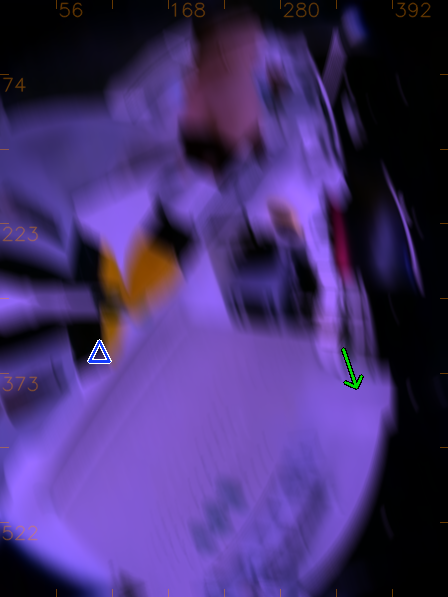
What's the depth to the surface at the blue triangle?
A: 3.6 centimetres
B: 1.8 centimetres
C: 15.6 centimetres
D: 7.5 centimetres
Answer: D
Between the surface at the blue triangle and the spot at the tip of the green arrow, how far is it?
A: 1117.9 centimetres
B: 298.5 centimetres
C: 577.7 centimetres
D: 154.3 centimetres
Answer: B
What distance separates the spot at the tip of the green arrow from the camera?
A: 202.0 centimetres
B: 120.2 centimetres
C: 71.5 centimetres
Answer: A
